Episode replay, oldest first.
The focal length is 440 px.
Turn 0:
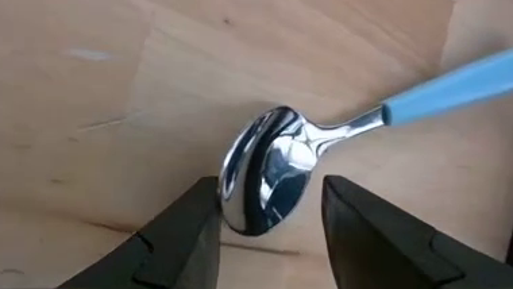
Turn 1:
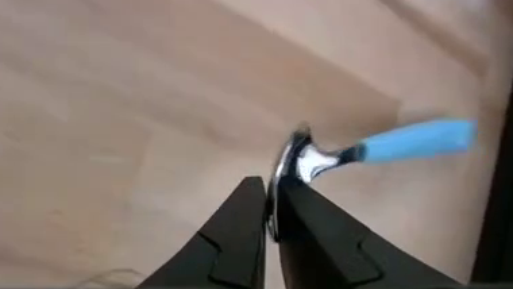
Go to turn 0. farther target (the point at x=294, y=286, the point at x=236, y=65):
point at x=294, y=286
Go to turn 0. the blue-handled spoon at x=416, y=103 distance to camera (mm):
156
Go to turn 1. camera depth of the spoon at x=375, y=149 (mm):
193
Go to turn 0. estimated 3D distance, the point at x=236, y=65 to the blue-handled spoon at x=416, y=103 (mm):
71
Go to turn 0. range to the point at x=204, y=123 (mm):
117
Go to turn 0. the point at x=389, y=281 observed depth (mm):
80
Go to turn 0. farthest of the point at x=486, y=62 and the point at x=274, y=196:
point at x=486, y=62
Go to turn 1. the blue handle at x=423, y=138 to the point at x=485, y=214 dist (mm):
76
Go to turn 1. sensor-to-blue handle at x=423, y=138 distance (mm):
207
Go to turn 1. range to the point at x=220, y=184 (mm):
160
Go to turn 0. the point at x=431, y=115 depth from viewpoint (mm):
162
